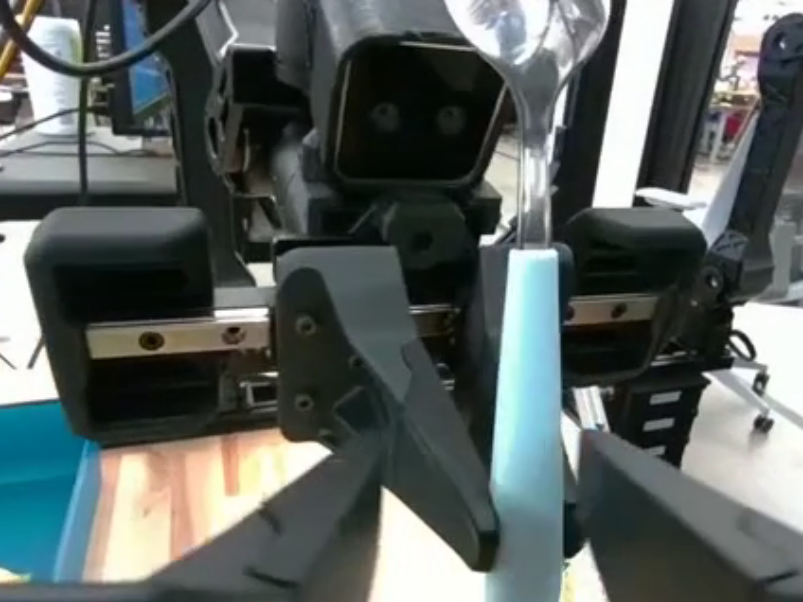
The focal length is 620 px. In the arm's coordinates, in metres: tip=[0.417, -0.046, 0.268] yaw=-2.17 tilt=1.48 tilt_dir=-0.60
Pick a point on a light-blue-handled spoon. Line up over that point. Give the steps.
Light-blue-handled spoon: pixel (523, 379)
Going straight down, the gripper lands at: (481, 498)
Error right in the picture ≈ 0.005 m
Error up in the picture ≈ 0.005 m
Picture right, in the arm's axes = (cos(yaw), sin(yaw)) = (cos(-2.17), sin(-2.17)) = (-0.564, -0.826)
Picture up, in the arm's axes = (-sin(yaw), cos(yaw)) = (0.826, -0.564)
Move = error right * picture right + error up * picture up = 0.005 * (-0.564, -0.826) + 0.005 * (0.826, -0.564) = (0.001, -0.007) m
New position = tip + move = (0.417, -0.046) + (0.001, -0.007) = (0.418, -0.053) m
Length of the move = sqrt(0.001^2 + (-0.007)^2) = 0.007 m
Lined up to begin with (within 0.02 m)? 0.007 < 0.02, so yes
